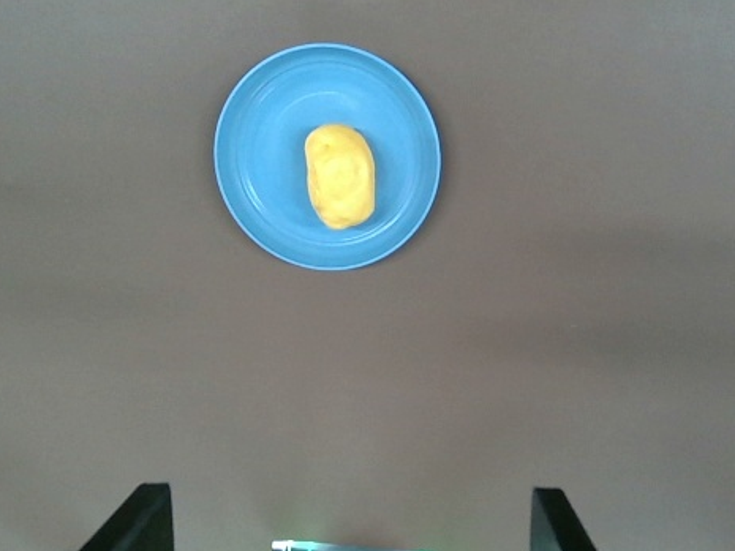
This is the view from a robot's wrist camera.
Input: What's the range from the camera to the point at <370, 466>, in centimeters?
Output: 66.5 centimeters
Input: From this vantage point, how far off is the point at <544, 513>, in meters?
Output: 0.131 meters
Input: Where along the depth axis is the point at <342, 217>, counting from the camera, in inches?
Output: 20.9 inches
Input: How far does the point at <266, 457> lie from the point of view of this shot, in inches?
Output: 26.4 inches
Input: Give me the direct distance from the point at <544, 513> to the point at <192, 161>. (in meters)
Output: 0.511 meters
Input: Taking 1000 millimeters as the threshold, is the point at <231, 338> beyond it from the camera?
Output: No
